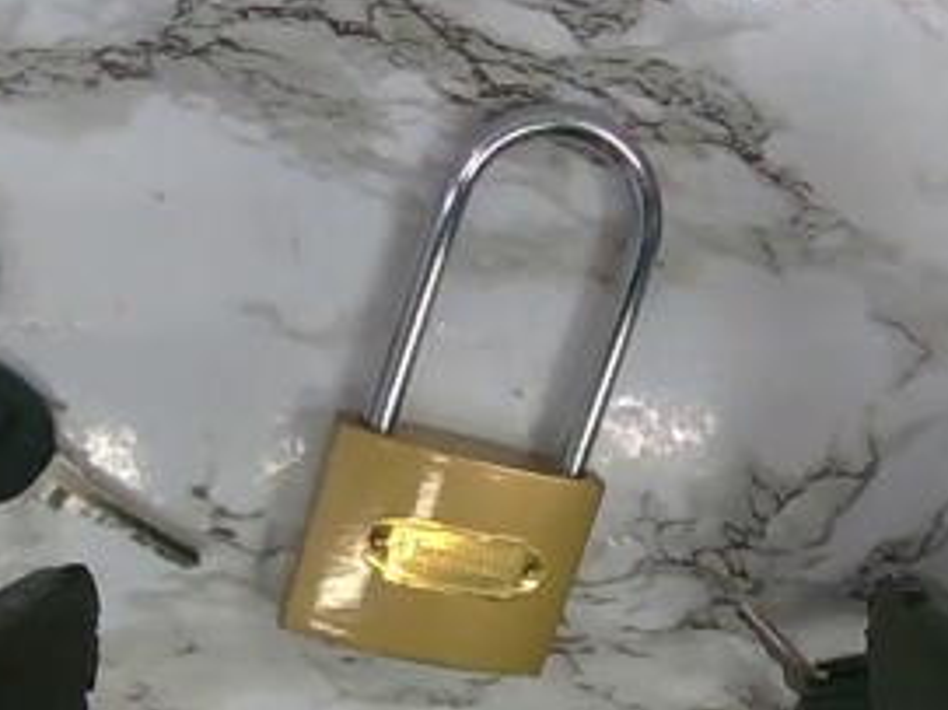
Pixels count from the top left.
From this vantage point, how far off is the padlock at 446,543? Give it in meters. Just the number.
0.273
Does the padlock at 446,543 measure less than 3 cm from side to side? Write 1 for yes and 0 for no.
0
